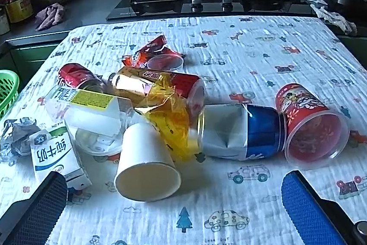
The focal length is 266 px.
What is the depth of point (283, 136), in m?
0.305
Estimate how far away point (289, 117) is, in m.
0.313
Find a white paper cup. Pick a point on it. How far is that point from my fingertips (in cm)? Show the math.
Where the fingertips would meet: pixel (174, 172), depth ≈ 12.9 cm
White paper cup: pixel (147, 166), depth ≈ 27.5 cm
Forward = object depth - fingertip depth = 27.5 - 12.9 = 14.6 cm
Right of the fingertips ≈ -2.7 cm
Down from the fingertips ≈ 3.5 cm
Total distance = √(forward² + right² + down²) = √(14.6² + (-2.7)² + 3.5²) = 15.3 cm
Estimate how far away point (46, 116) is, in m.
0.457
